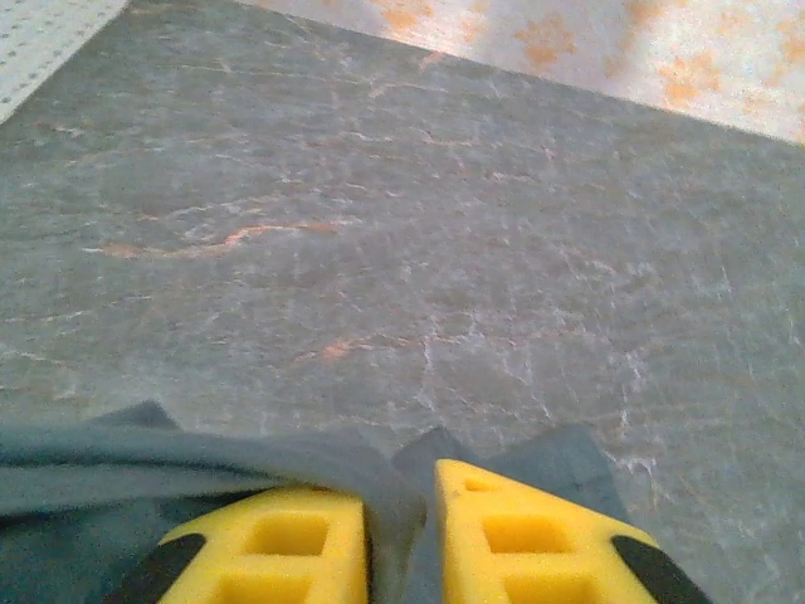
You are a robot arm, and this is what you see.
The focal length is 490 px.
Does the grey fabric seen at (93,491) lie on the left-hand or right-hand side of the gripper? left
